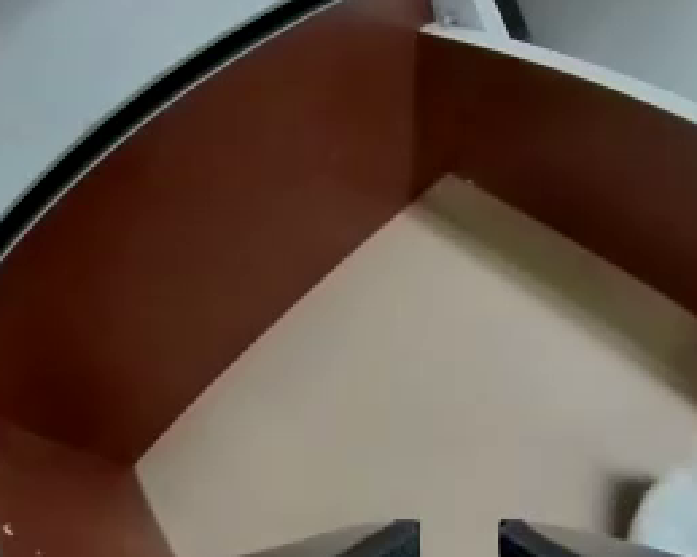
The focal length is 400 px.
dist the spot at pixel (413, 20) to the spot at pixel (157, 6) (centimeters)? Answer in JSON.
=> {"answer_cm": 11.9}
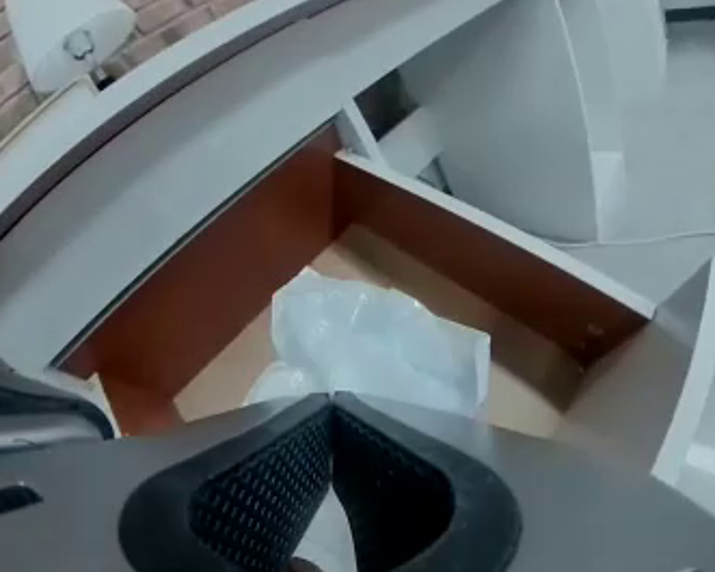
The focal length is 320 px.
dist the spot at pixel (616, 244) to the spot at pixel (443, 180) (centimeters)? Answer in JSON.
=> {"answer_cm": 52.8}
